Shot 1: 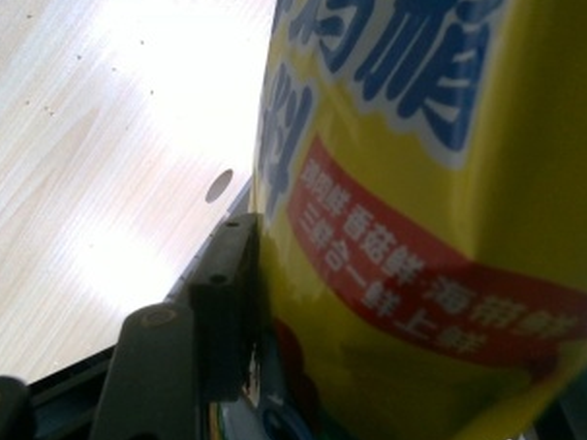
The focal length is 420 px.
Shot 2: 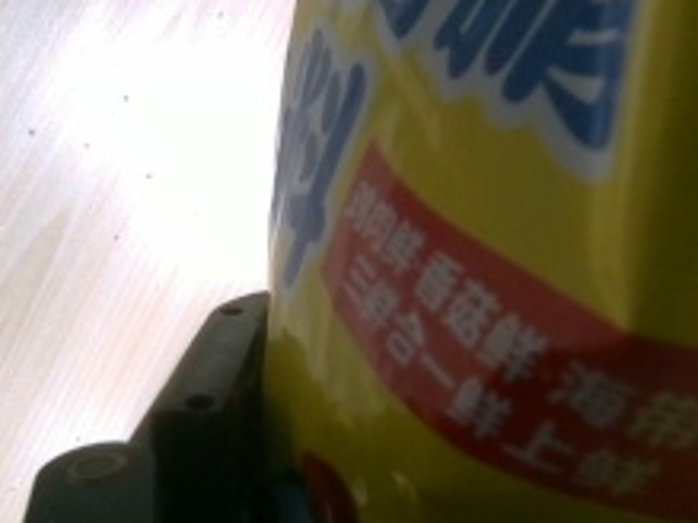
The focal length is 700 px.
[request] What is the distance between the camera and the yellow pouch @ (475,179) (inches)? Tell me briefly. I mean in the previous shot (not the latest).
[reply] Around 1.8 inches.
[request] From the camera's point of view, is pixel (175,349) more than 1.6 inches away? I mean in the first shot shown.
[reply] Yes.
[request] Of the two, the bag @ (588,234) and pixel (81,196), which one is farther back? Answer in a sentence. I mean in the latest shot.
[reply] That's pixel (81,196).
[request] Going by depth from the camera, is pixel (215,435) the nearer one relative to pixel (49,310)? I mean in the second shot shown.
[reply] Yes.
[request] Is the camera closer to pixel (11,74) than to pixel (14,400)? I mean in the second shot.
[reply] Yes.
